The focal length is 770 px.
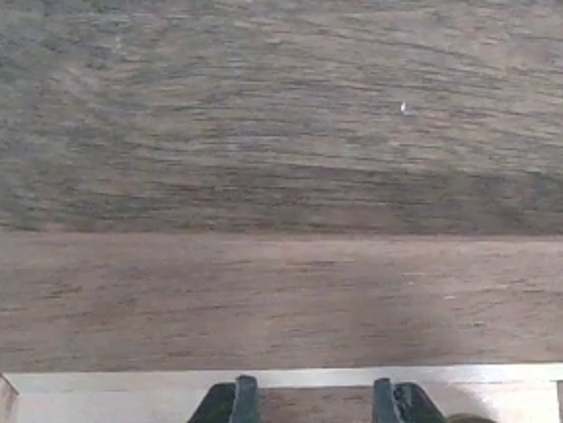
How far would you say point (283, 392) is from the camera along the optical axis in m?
0.131

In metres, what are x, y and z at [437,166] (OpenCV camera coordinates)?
(0.034, -0.010, 0.167)

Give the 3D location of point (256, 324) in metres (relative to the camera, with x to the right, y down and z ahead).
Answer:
(-0.004, 0.019, 0.133)

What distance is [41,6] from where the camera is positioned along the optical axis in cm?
16.6

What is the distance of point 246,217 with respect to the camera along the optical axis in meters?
0.161

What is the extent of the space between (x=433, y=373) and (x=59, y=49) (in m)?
0.102

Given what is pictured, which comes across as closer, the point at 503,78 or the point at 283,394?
the point at 283,394

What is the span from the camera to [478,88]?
17.2 centimetres

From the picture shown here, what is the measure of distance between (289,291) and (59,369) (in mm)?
40

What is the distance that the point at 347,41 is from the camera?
0.171 meters

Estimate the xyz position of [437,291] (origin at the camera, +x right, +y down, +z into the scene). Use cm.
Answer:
(2.8, 1.4, 13.7)

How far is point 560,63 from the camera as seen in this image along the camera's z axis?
0.175 m

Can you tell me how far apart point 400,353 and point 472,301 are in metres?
0.016

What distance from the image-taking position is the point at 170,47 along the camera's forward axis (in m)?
0.167

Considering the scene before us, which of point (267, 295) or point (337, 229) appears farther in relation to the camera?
point (337, 229)

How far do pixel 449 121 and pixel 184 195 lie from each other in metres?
0.061

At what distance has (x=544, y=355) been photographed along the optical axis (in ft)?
0.447

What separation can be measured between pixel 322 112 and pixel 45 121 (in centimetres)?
5.9

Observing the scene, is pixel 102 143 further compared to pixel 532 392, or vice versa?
pixel 102 143

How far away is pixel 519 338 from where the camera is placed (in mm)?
137

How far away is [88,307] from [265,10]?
0.258 ft
